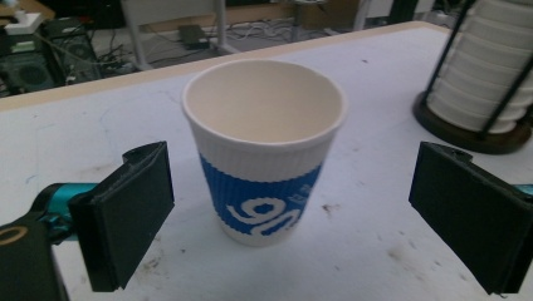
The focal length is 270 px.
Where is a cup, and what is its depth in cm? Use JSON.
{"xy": [265, 108], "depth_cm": 16.9}
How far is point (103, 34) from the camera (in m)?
2.320
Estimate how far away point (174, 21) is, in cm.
223.8
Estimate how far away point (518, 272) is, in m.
0.063
